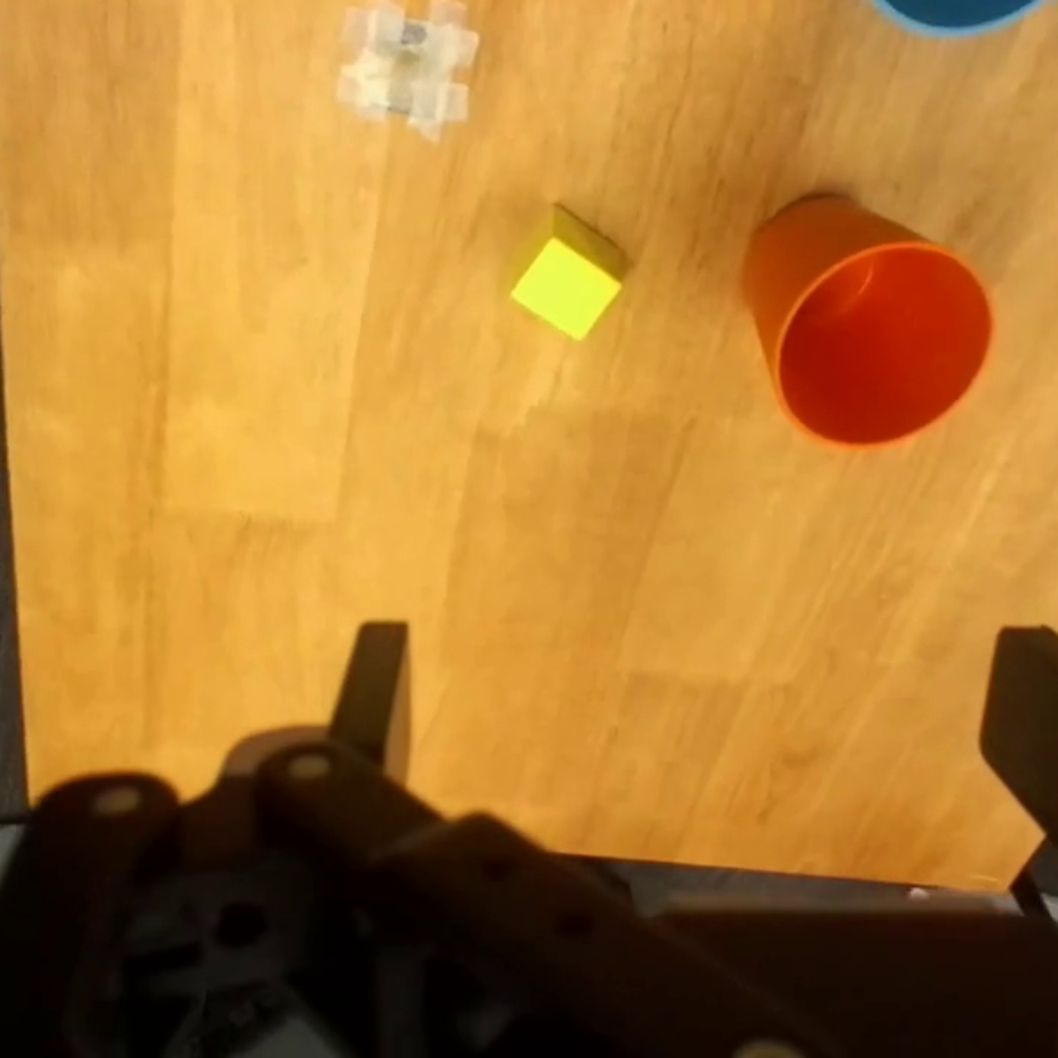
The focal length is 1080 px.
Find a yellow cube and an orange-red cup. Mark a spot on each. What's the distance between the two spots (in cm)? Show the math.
Yellow cube: pixel (576, 274), depth ≈ 40.7 cm
Orange-red cup: pixel (870, 306), depth ≈ 43.5 cm
Offset across the image ≈ 12.1 cm
Depth offset = 43.5 - 40.7 = 2.8 cm
Straight-line distance = sqrt(offset across the image^2 + depth offset^2) = sqrt(12.1^2 + 2.8^2) = 12.4 cm
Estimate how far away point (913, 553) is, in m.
0.527
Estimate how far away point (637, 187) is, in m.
0.419
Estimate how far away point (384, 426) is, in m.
0.473
